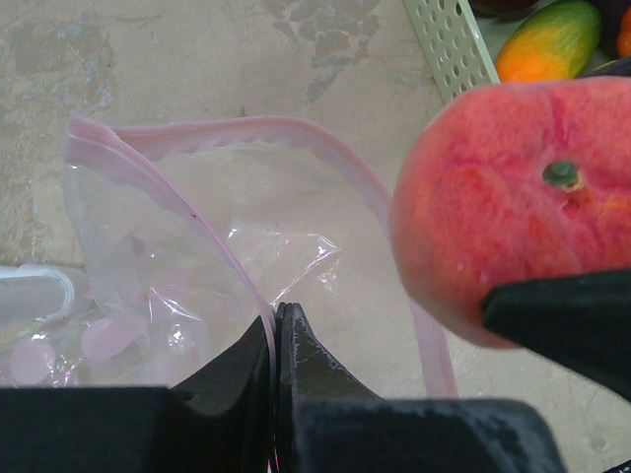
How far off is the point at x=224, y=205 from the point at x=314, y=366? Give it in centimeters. 25 cm.
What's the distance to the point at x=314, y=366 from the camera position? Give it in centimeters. 9 cm.
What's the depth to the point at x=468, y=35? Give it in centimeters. 28 cm.
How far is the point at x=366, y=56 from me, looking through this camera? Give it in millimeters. 349 mm.
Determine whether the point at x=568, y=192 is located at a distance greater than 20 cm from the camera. No.
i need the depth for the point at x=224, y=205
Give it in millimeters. 322 mm.
